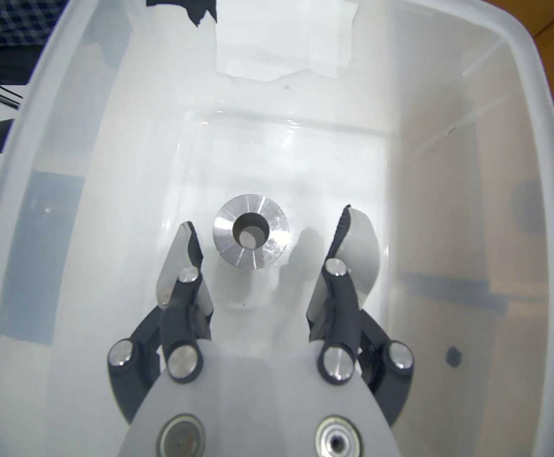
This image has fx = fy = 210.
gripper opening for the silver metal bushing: 1.5 in
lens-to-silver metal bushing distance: 4.8 in
